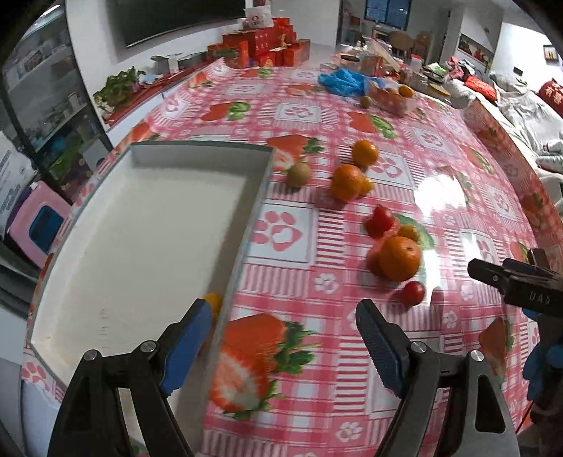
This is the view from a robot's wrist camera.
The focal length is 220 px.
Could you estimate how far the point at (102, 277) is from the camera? 17.0 centimetres
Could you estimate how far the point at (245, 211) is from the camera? 21.6 centimetres
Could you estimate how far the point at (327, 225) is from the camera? 21.1 centimetres
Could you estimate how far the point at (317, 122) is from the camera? 32.2 centimetres
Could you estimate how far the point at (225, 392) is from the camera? 12.7 centimetres
